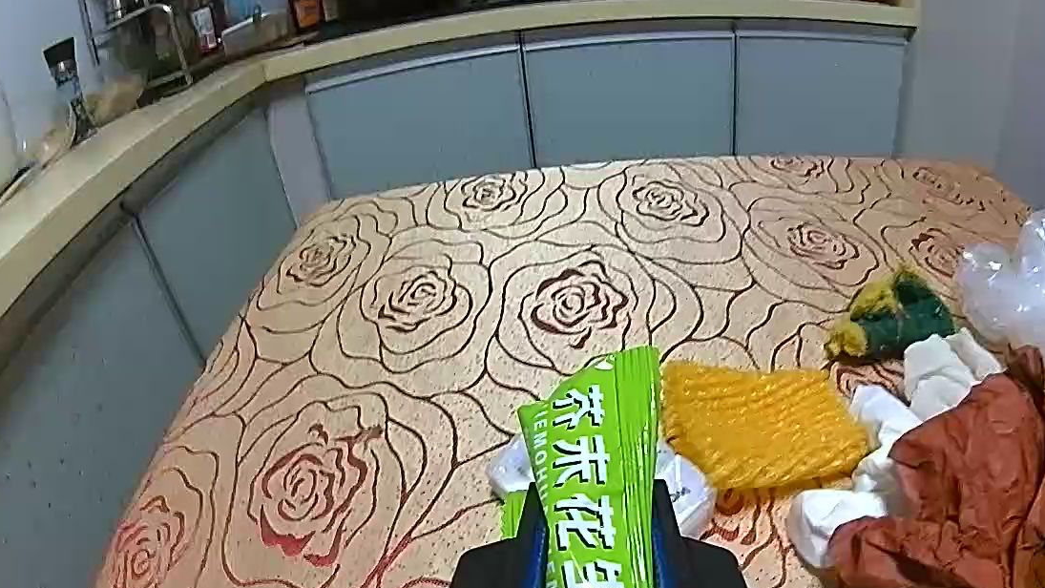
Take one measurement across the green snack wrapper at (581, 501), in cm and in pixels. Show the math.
Physical size ≈ 2.0 cm
Edge pixels: (540, 501), (651, 501)
Size in pixels = 651 - 540 = 111 px
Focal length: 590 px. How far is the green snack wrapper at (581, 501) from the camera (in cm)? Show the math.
Distance = focal length * physical size / size in pixels = 590 * 2.0 / 111 = 10.6 cm
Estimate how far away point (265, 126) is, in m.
0.83
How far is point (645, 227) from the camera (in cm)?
40.3
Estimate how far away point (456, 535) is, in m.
0.22
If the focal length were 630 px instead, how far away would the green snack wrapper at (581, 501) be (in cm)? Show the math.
Distance = focal length * physical size / size in pixels = 630 * 2.0 / 111 = 11.4 cm
